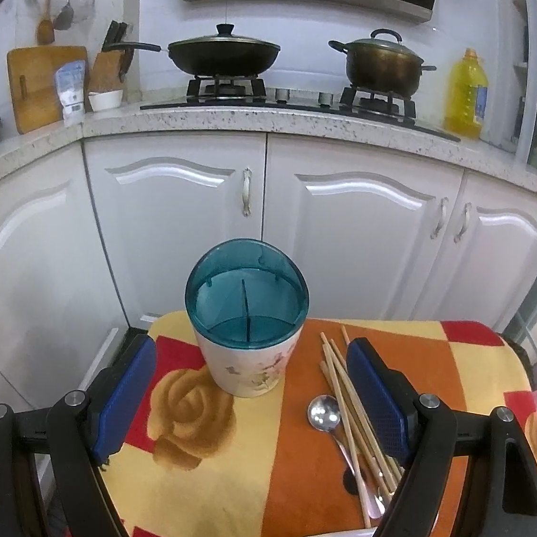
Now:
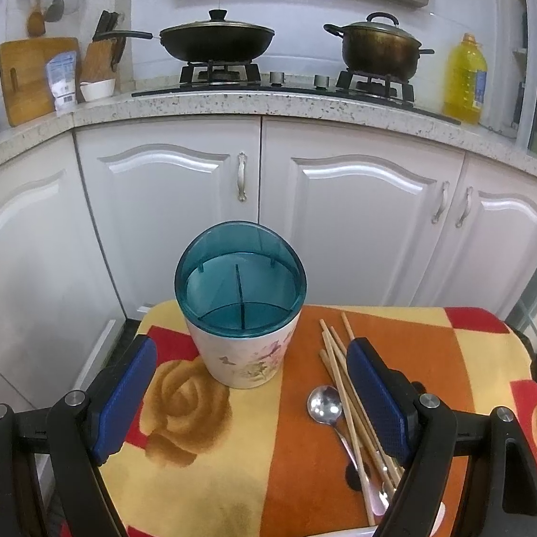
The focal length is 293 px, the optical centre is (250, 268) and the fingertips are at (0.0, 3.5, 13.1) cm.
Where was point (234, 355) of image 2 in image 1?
[240, 365]
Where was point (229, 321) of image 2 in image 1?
[235, 333]
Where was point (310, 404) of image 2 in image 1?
[311, 412]
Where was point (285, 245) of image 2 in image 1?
[288, 262]
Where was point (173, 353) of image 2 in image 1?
[179, 362]
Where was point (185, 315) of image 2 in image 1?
[195, 326]
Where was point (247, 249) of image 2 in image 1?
[253, 266]
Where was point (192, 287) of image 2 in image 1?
[200, 300]
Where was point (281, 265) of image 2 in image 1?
[285, 281]
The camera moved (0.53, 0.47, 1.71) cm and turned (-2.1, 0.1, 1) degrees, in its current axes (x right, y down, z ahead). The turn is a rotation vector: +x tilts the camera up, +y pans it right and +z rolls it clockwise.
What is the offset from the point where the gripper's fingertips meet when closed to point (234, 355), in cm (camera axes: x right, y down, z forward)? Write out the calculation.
Match in image 1: (240, 365)
Lens distortion: small
With the camera's turn undone = (240, 365) rotated by (2.1, -0.1, -1) degrees = (241, 353)
Parallax in x = 241 − 234 = 7 px, too small to triangulate
Estimated depth ≈ 24.8 cm
Right of the camera ≈ -1.4 cm
Down from the camera ≈ 7.6 cm
Offset = (right, down, depth) − fingertips = (-1.4, 7.6, 24.8) − (0.0, 3.5, 13.1) = (-1.4, 4.1, 11.7) cm
If I closed now, would that point be between the fingertips? no
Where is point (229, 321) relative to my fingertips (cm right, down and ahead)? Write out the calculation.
Match in image 1: (235, 333)
Lens distortion: small
With the camera's turn undone = (235, 333) rotated by (2.1, -0.1, -1) degrees = (236, 322)
Parallax in x = 236 − 229 = 7 px, too small to triangulate
Estimated depth ≈ 27.0 cm
Right of the camera = (x − centre x) × depth / focal length = (229 − 250) × 27.0 / 293 = -1.9 cm
Down from the camera = (y − centre y) × depth / focal length = (321 − 268) × 27.0 / 293 = 4.9 cm
Offset = (right, down, depth) − fingertips = (-1.9, 4.9, 27.0) − (0.0, 3.5, 13.1) = (-1.9, 1.4, 13.9) cm
If I closed now, would that point be between the fingertips? no
